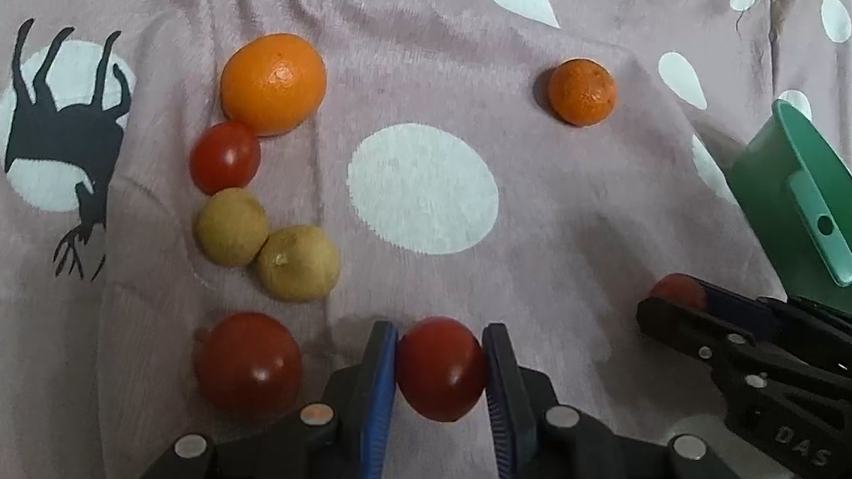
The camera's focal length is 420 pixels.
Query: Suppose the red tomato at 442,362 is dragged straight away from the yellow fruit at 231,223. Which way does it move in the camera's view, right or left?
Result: Right
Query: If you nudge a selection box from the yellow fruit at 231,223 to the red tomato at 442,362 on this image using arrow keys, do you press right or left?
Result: Right
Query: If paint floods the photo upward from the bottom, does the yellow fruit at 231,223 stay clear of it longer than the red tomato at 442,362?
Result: Yes
